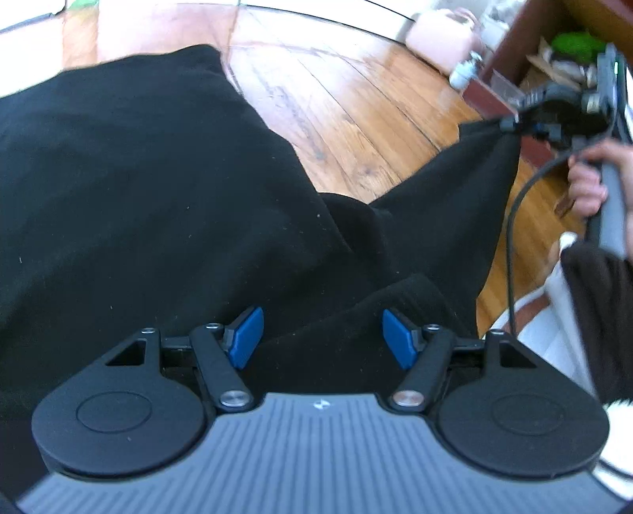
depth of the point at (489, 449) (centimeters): 4.5
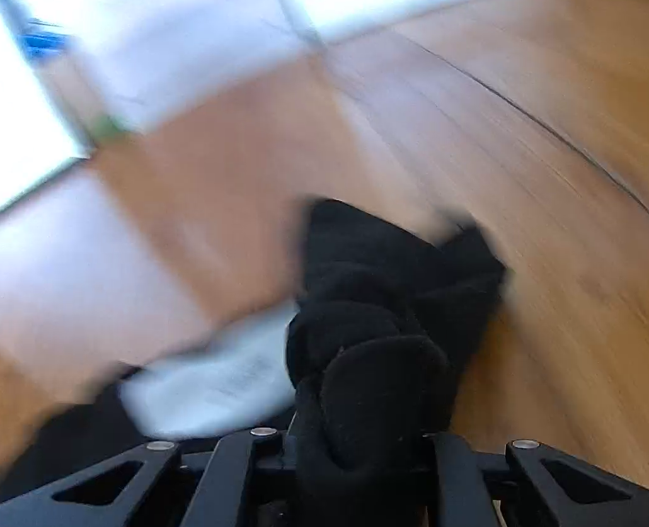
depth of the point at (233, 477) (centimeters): 7.6
